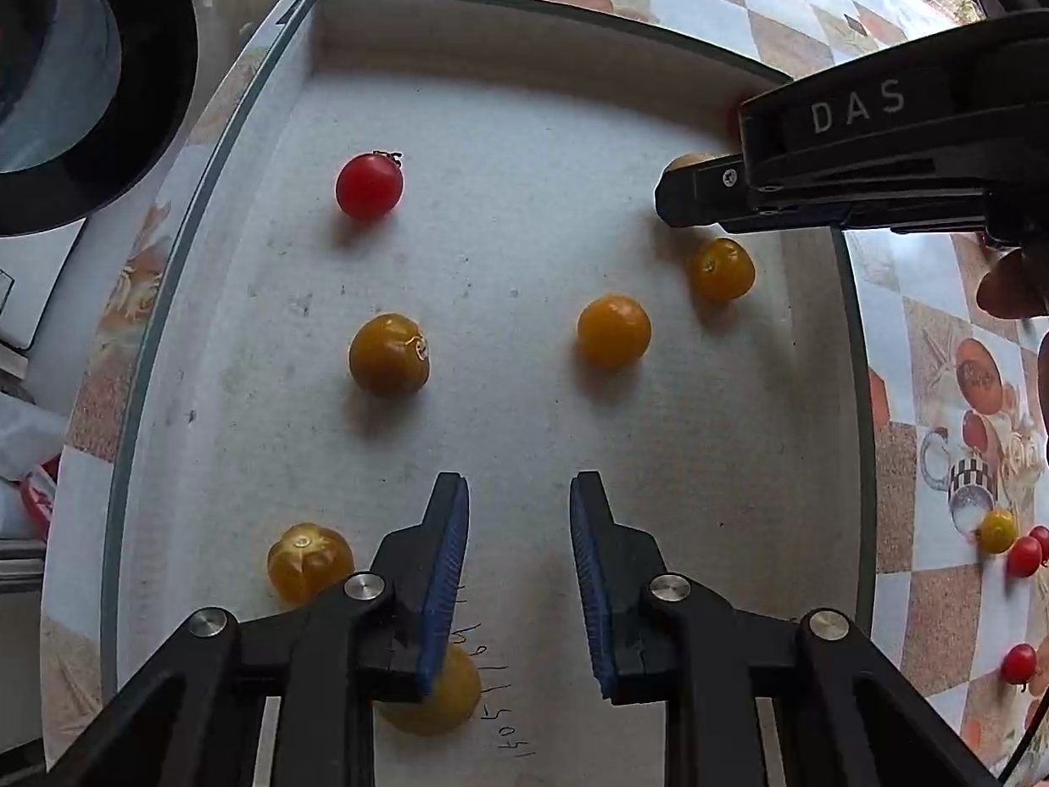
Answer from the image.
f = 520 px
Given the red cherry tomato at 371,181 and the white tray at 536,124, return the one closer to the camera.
red cherry tomato

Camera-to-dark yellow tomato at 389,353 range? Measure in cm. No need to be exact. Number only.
13

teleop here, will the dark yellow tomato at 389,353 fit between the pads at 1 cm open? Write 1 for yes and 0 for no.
0

